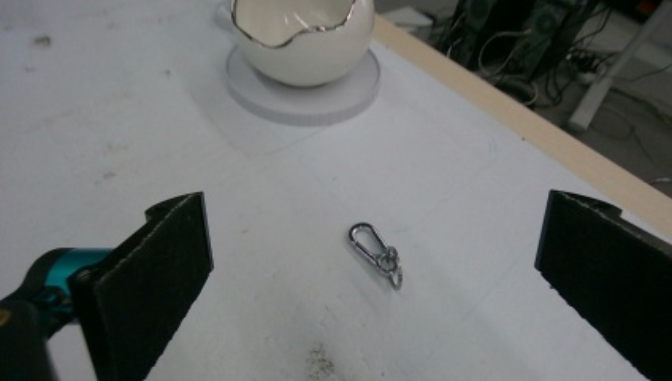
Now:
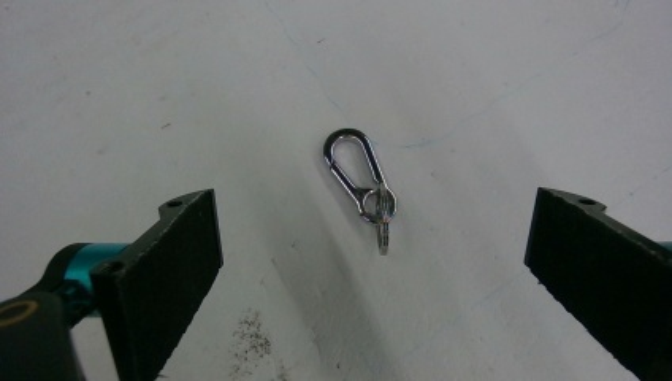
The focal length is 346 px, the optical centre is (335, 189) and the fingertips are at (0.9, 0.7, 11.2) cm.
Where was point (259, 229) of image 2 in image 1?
[314, 288]
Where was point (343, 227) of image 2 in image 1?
[367, 281]
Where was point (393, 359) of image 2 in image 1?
[419, 364]
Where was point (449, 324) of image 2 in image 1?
[448, 335]
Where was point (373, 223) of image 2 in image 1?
[387, 274]
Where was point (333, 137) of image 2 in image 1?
[353, 228]
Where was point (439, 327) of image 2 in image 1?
[443, 338]
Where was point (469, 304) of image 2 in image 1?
[457, 320]
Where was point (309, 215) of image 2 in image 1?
[345, 275]
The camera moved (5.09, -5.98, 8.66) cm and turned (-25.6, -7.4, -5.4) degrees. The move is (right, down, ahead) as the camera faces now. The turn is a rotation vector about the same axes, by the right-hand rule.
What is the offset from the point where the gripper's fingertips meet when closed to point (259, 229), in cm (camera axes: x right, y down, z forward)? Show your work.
Same point in image 1: (314, 288)
Lens distortion: small
Corrected for the turn = (314, 288) rotated by (25.6, 7.4, 5.4) degrees = (358, 130)
Disparity in x = 358 - 259 = 99 px
Pixels from centre = 358 - 335 = 23 px
Depth = (focal length × move right - pixels from centre × move ahead) / disparity = (346 × 5.09 - 23 × 8.66) / 99 = (1761.14 - 199.18) / 99 = 1561.96 / 99 = 15.8 cm
Right of the camera = (x - centre x) × depth / focal length = (259 - 335) × 15.8 / 346 = -3.5 cm
Down from the camera = (y - centre y) × depth / focal length = (229 - 189) × 15.8 / 346 = 1.8 cm
Offset = (right, down, depth) - fingertips = (-3.5, 1.8, 15.8) - (0.9, 0.7, 11.2) = (-4.4, 1.1, 4.6) cm
Between the fingers? no
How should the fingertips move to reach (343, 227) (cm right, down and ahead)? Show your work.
Same point in image 1: (367, 281)
Lens distortion: small
Corrected for the turn = (367, 281) rotated by (25.6, 7.4, 5.4) degrees = (411, 129)
Disparity in y = 129 - 227 = -98 px
Pixels from centre = 129 - 189 = -60 px
Depth = (focal length × move down - pixels from centre × move ahead) / disparity = (346 × (-5.98) - (-60) × 8.66) / (-98) = (-2069.08 - (-519.6)) / (-98) = -1549.48 / (-98) = 15.8 cm
Right of the camera = (x - centre x) × depth / focal length = (343 - 335) × 15.8 / 346 = 0.4 cm
Down from the camera = (y - centre y) × depth / focal length = (227 - 189) × 15.8 / 346 = 1.7 cm
Offset = (right, down, depth) - fingertips = (0.4, 1.7, 15.8) - (0.9, 0.7, 11.2) = (-0.5, 1.0, 4.6) cm
Between the fingers? no
